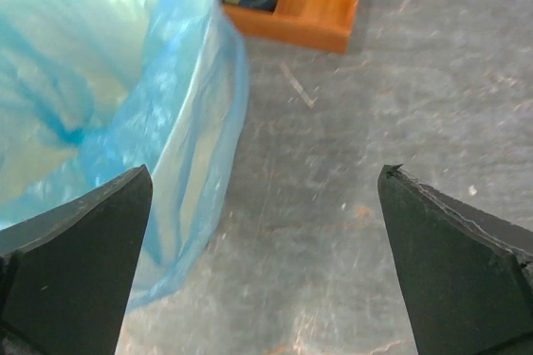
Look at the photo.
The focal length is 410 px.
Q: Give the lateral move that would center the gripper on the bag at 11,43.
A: My estimate is 19.0 cm left.
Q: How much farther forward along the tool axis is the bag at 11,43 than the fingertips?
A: 16.0 cm more.
